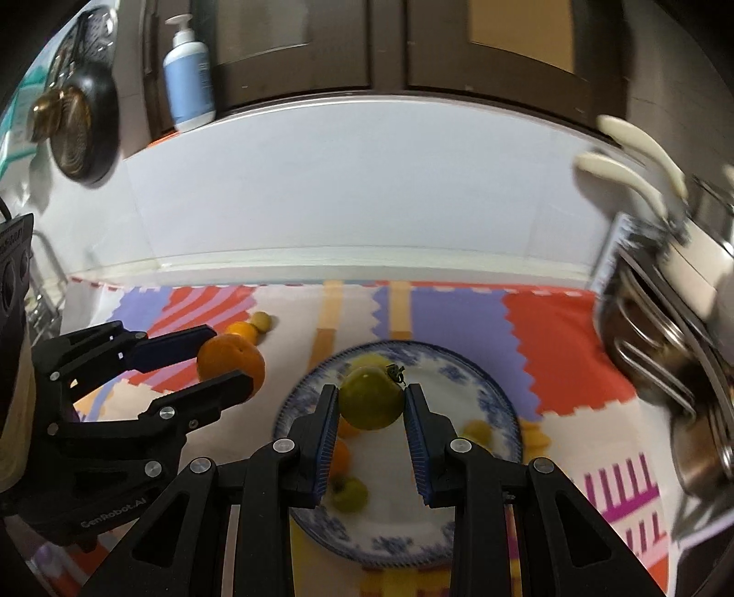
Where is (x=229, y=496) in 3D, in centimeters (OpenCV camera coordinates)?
(-4.2, 5.3, 6.4)

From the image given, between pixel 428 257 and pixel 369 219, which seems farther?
pixel 428 257

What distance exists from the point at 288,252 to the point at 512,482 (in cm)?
36.2

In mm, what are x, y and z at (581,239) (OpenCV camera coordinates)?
(299, -109, 311)

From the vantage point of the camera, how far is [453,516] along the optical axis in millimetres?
171

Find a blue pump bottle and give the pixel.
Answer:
[189,87]

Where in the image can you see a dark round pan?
[85, 137]

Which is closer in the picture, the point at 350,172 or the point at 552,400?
the point at 552,400

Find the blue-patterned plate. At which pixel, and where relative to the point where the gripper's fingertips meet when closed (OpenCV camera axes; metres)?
(496, 404), offset (0.117, 0.047, 0.110)

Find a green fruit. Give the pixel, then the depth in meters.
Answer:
(370, 402), 0.110 meters

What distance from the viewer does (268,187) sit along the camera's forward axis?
0.30 metres

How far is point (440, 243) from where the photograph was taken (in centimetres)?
34.4

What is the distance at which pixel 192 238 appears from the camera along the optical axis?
353 millimetres

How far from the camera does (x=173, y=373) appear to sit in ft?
0.92

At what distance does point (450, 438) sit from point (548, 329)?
313mm

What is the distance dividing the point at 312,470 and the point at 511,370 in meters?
0.27

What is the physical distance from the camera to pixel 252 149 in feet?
0.88

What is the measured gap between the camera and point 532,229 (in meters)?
0.32

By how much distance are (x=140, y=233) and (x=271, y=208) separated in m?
0.26

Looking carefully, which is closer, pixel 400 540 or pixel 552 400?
pixel 400 540

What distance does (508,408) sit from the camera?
232 mm
